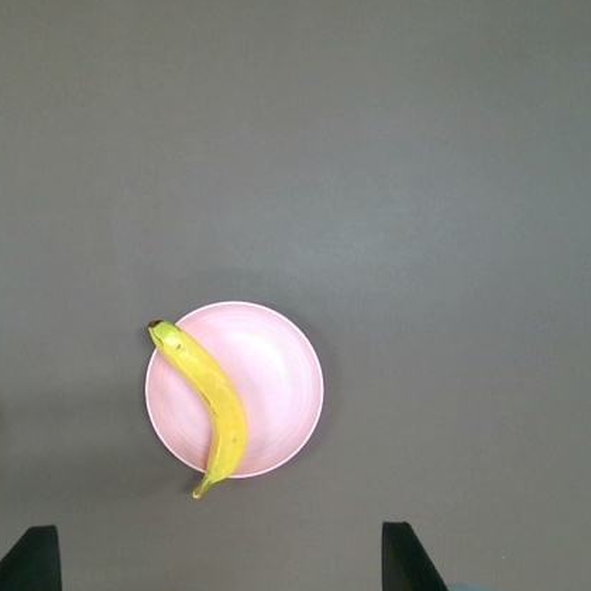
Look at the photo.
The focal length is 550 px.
What horizontal-and-vertical displacement aligns the gripper with the banana at <177, 346> (inches)?
=> Left: 2.7 inches, then up: 0.0 inches
If we only count the gripper's forward direction, how far is the banana at <177, 346> from the fingertips (inches)?
=> 16.3 inches
